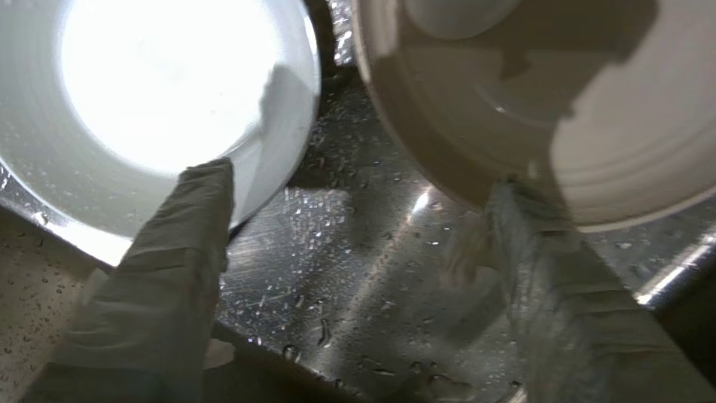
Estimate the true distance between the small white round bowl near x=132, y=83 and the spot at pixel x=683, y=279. Best guess: 287mm.
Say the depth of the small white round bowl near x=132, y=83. The camera is 201mm from the small white round bowl near x=132, y=83.
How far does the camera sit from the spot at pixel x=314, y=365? Looks like 262mm.
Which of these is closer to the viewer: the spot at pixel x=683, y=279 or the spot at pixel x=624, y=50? It looks like the spot at pixel x=624, y=50 is nearer.
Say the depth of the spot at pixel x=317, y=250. 242mm or so.
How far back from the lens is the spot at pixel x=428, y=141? I'd estimate 214mm.
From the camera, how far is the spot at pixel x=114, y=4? Its depth is about 190mm.
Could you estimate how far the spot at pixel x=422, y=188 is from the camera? Approximately 240mm.
